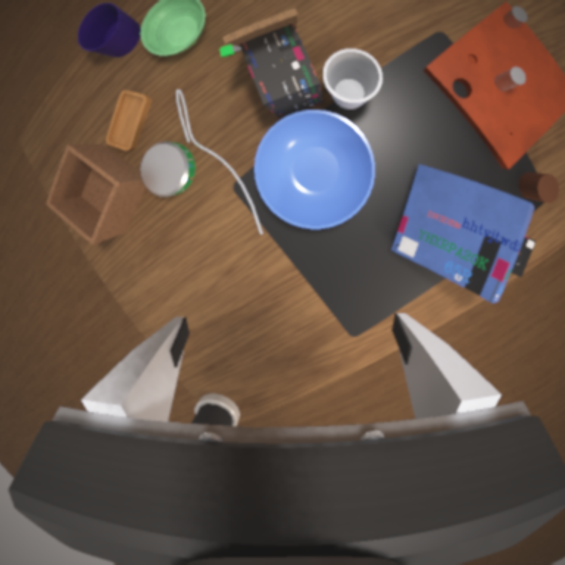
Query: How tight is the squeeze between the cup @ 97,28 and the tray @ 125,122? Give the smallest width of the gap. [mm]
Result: 71
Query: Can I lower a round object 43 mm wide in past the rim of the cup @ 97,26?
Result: yes
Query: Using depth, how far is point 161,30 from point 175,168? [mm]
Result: 246
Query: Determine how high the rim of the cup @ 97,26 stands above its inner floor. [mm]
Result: 66
